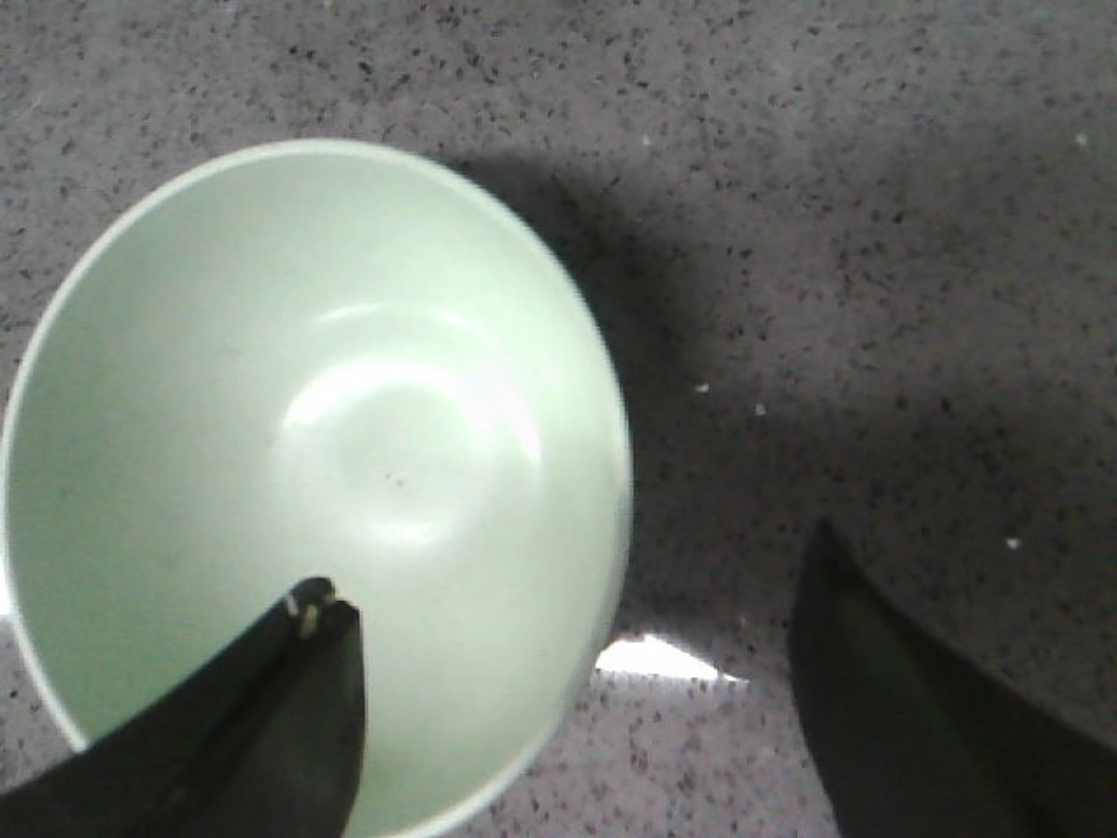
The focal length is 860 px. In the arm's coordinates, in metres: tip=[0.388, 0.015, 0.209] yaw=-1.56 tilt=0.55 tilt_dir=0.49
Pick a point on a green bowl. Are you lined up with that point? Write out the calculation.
Green bowl: at (320, 362)
Where the gripper would land: (676, 576)
Error right in the image ≈ -0.088 m
Error up in the image ≈ 0.055 m
Image right, in the arm's axes = (cos(yaw), sin(yaw)) = (cos(-1.56), sin(-1.56)) = (0.011, -1.000)
Image up, in the arm's axes = (-sin(yaw), cos(yaw)) = (1.000, 0.011)
Move = error right · image right + error up · image up = -0.088 · (0.011, -1.000) + 0.055 · (1.000, 0.011) = (0.054, 0.089) m
New position = tip + move = (0.388, 0.015) + (0.054, 0.089) = (0.442, 0.104) m
Length of the move = √(0.054² + 0.089²) = 0.104 m
Lined up (within 0.02 m)? 0.104 ≥ 0.02, so no
